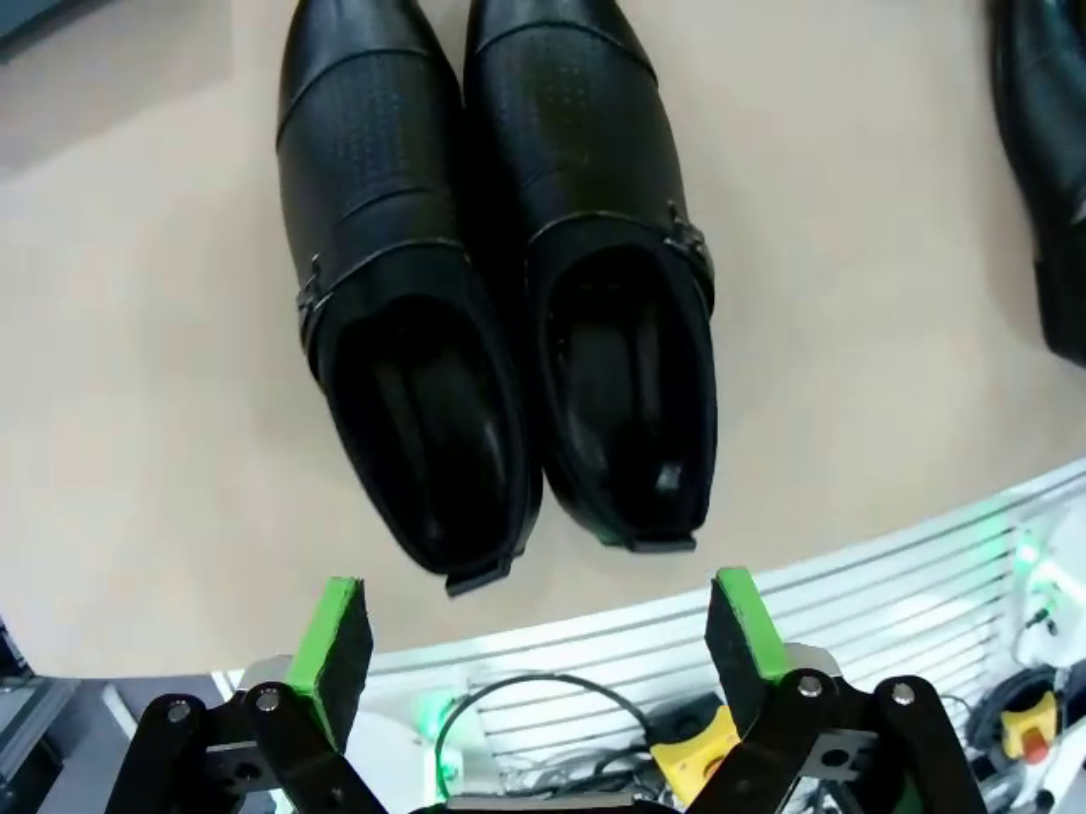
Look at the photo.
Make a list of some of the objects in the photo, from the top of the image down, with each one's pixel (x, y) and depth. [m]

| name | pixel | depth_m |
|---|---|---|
| black leather shoe | [572, 139] | 0.199 |
| black leather shoe | [404, 343] | 0.197 |
| yellow emergency stop box | [688, 765] | 0.461 |

